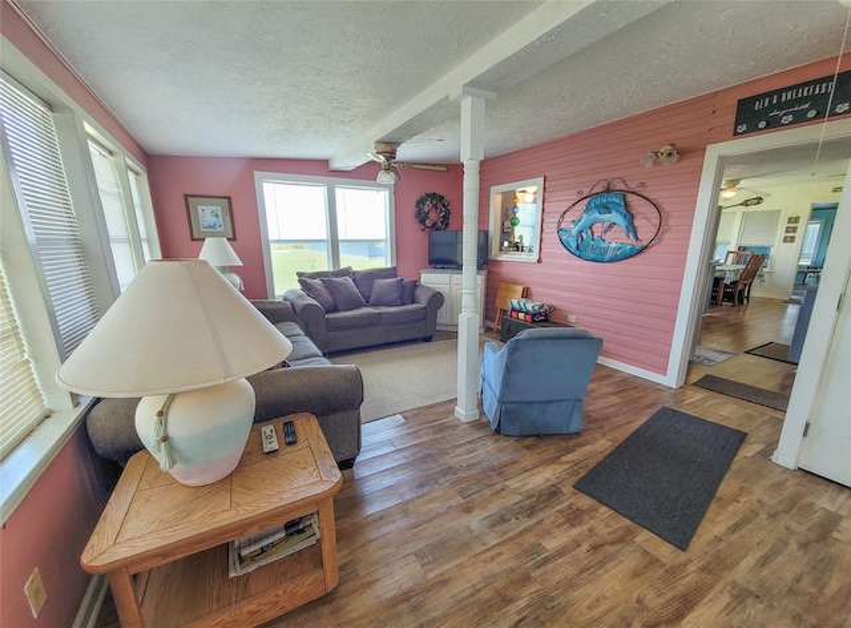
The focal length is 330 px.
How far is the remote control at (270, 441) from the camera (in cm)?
138.1
